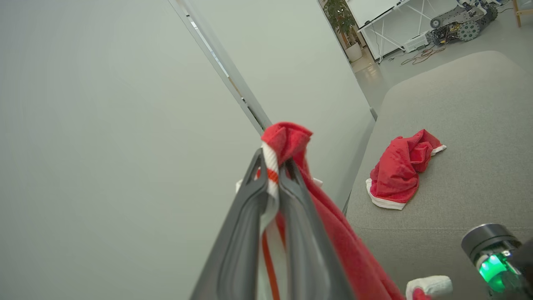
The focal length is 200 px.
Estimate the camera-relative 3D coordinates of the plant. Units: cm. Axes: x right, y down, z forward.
(136.3, -253.3, 383.6)

